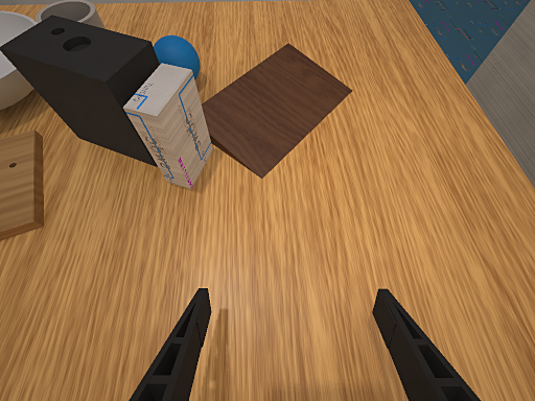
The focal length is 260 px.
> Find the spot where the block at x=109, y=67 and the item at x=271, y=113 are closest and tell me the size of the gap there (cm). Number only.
0.6
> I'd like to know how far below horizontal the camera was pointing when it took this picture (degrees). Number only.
61
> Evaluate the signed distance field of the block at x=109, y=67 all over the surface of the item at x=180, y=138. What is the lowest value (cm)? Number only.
1.3
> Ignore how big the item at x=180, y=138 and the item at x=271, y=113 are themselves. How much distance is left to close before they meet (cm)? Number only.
0.4
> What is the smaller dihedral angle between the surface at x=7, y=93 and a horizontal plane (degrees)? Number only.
61
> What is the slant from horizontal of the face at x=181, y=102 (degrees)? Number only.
90
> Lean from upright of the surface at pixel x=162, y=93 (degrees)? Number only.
90
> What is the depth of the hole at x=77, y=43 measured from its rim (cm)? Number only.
0.5
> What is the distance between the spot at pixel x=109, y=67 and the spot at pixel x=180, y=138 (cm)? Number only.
5.2
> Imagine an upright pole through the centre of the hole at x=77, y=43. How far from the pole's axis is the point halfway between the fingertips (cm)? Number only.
18.9
